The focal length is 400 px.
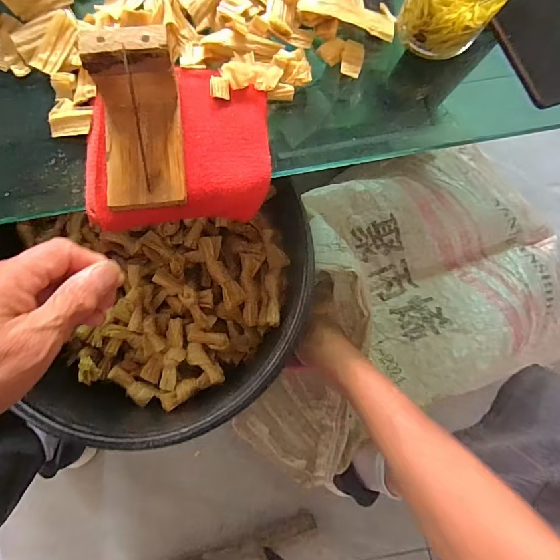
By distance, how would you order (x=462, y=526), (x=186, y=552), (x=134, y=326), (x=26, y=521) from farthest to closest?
(x=186, y=552) > (x=26, y=521) > (x=134, y=326) > (x=462, y=526)

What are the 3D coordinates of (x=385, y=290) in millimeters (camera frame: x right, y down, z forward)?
(158, 10, 672)

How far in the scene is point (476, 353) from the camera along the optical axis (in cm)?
60.5

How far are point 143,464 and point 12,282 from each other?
23.49 inches

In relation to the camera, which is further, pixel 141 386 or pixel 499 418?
pixel 499 418

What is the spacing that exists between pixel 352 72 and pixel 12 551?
0.786 m

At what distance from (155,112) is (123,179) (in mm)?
62

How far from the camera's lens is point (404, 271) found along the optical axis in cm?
67.7

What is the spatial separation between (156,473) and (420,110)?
28.90 inches

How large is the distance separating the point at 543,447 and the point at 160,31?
1.505 ft

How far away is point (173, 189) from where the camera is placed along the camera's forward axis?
0.977ft

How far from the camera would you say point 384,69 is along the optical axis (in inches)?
24.21

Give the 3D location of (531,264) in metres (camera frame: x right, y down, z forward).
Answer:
(0.369, -0.032, 0.665)

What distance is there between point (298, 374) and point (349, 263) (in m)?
0.305

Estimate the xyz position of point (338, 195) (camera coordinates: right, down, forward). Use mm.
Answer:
(82, -132, 610)

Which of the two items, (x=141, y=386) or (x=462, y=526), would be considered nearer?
(x=462, y=526)

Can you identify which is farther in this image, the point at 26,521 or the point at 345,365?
the point at 26,521

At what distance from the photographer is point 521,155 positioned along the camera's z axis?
87.7 centimetres

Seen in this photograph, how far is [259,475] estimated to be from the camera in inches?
28.64

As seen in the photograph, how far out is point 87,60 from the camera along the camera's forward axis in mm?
241

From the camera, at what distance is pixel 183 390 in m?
0.440

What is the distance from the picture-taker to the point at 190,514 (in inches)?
27.81

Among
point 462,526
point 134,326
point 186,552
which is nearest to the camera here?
point 462,526
